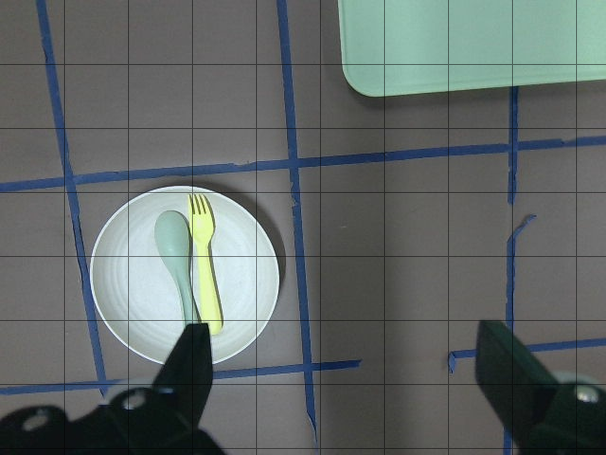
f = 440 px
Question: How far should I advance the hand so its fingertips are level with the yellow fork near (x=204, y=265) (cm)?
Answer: about 32.3 cm

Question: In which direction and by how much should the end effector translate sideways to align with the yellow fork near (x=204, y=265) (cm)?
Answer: 13.6 cm to the left

